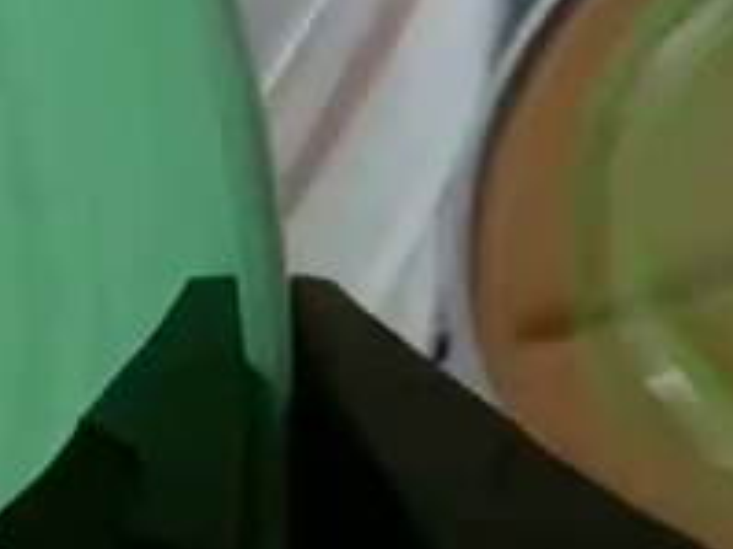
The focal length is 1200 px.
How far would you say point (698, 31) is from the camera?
28.9 centimetres

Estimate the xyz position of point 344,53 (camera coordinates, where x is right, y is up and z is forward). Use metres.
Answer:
(-0.005, 0.048, 0.257)

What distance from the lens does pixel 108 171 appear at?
5.14 inches

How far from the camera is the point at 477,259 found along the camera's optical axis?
0.30m

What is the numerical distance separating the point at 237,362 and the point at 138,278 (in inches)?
1.88

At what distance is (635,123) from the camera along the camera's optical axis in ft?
0.96

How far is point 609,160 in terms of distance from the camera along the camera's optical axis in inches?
11.62

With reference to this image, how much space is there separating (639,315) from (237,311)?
8.63 inches

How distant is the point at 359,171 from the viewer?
26.3 cm

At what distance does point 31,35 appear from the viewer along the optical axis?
0.13 meters

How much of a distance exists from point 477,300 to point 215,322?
207 mm

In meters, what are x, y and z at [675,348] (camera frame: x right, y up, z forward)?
(0.070, -0.016, 0.306)

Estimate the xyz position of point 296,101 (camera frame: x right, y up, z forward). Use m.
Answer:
(-0.016, 0.038, 0.261)

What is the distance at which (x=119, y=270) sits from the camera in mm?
133

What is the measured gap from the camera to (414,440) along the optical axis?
0.08m

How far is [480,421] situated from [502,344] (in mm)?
222
